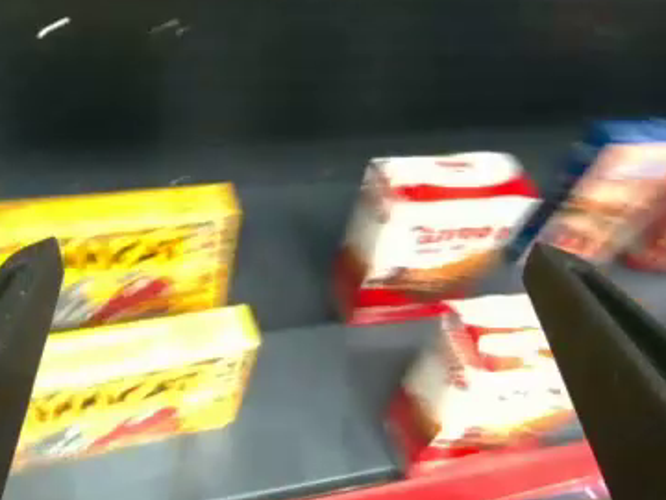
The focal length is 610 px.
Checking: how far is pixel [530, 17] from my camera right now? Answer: About 513 mm.
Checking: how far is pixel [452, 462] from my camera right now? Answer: About 407 mm.
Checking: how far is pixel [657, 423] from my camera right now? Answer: About 86 mm.
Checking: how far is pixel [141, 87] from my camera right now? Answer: About 442 mm.
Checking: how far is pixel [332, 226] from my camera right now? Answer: About 541 mm.
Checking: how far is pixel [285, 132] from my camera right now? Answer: About 518 mm.
